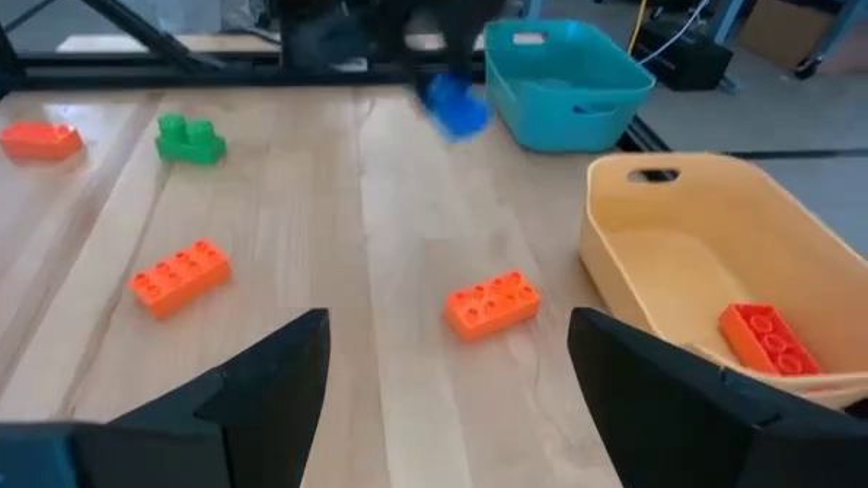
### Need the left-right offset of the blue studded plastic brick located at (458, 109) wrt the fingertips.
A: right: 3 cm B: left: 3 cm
A

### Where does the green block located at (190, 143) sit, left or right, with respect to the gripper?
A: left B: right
A

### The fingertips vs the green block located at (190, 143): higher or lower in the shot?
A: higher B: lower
B

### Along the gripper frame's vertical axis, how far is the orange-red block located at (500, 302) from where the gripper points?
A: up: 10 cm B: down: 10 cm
B

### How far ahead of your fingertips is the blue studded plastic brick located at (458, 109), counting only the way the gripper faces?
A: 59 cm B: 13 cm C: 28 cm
C

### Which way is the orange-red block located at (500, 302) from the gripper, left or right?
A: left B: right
B

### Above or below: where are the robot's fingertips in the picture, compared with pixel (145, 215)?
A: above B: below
B

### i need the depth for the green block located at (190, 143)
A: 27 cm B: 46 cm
B

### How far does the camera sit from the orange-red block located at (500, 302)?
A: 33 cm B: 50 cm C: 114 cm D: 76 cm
A

